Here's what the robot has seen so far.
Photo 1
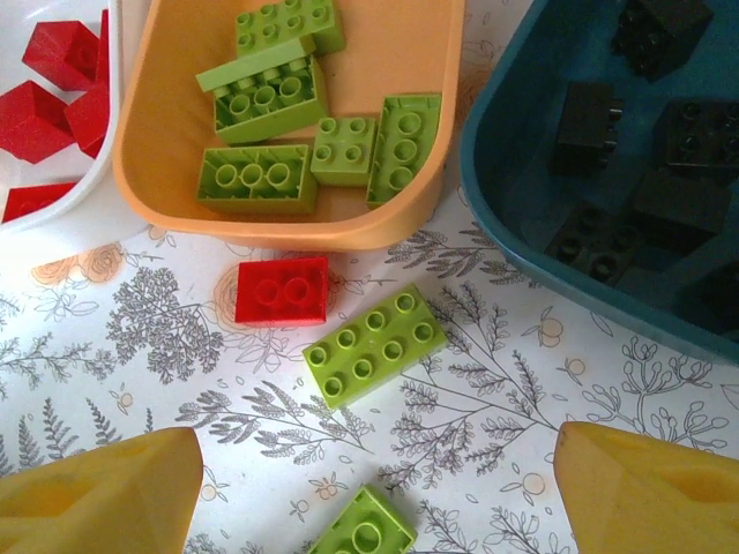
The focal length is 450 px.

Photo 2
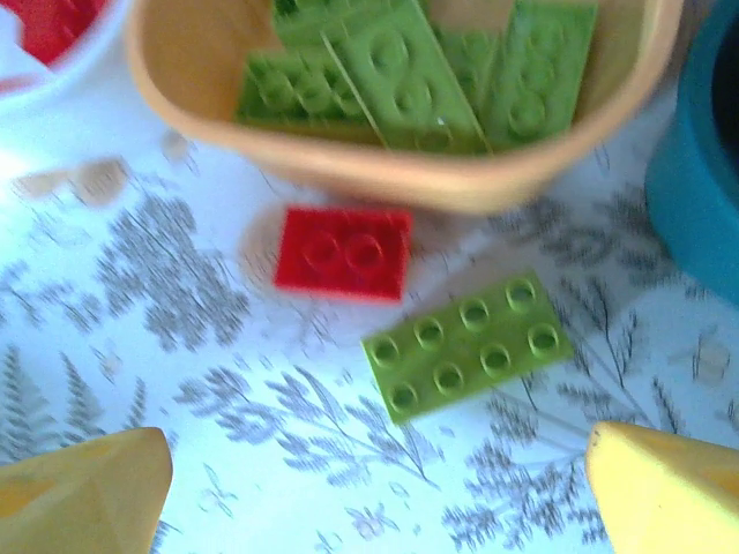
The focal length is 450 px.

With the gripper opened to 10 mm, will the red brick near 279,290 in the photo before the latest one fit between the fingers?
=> no
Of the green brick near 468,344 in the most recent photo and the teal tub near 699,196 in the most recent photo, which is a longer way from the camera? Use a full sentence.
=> Measured from the camera, the farther of the green brick near 468,344 in the most recent photo and the teal tub near 699,196 in the most recent photo is the green brick.
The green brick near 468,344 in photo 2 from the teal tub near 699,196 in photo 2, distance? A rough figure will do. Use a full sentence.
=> The real-world distance between the green brick near 468,344 in photo 2 and the teal tub near 699,196 in photo 2 is approximately 75 mm.
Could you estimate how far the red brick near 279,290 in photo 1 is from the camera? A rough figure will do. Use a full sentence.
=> Seen from the camera, the red brick near 279,290 in photo 1 lies at a depth of 226 mm.
